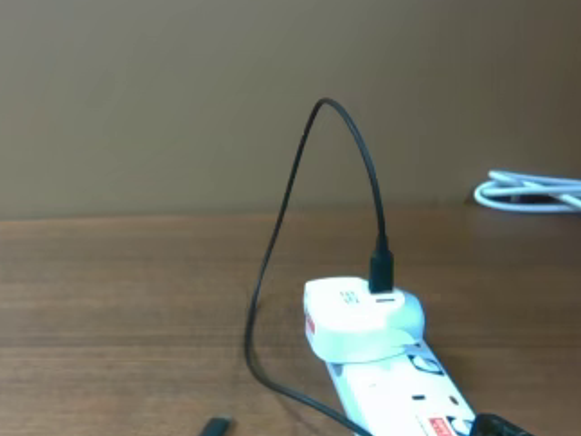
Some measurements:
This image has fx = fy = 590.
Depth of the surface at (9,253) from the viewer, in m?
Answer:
That's 0.523 m.
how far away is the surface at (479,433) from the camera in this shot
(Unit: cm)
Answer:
Roughly 9.7 cm.
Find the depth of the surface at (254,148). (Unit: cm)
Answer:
The depth is 60.6 cm.
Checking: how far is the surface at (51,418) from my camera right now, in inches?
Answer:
Estimated at 13.3 in.
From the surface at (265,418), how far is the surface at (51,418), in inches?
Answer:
About 5.2 in apart.
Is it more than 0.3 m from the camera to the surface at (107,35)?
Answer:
yes
